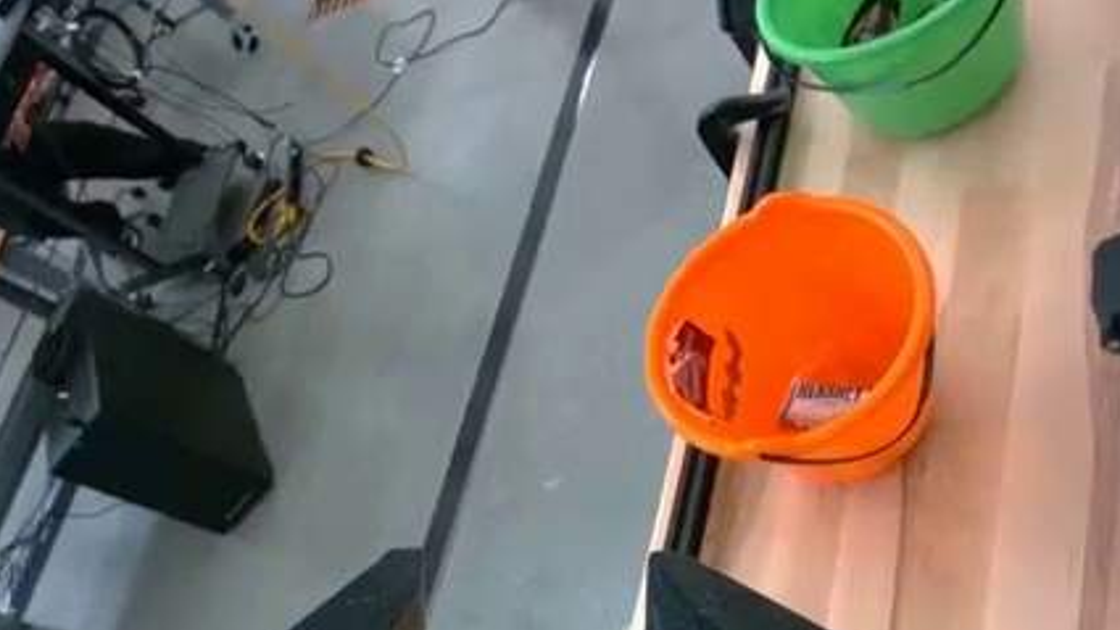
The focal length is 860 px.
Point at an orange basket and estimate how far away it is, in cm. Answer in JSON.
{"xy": [797, 301], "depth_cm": 57.5}
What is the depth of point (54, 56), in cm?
292.2
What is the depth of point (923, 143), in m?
0.621
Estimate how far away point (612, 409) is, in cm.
179.4
